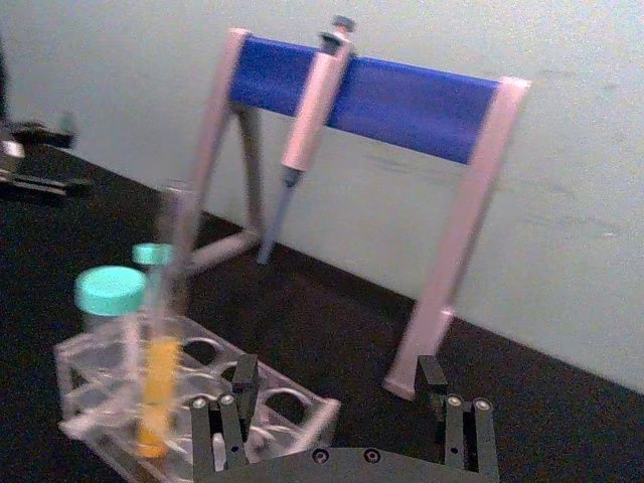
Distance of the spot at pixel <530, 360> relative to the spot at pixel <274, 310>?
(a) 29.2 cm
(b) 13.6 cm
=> a
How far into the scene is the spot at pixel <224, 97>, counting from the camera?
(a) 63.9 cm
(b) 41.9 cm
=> b
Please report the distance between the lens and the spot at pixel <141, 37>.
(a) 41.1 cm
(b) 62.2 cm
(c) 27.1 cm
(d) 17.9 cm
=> b
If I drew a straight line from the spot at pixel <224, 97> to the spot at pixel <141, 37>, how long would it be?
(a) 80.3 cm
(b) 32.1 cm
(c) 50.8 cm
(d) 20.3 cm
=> b
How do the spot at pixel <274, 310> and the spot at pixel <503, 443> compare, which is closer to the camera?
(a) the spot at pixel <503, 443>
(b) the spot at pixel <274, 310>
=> a
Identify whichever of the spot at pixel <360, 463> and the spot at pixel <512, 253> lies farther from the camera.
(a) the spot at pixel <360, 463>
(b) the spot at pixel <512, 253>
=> b
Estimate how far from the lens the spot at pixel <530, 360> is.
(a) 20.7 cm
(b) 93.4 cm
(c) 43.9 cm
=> c
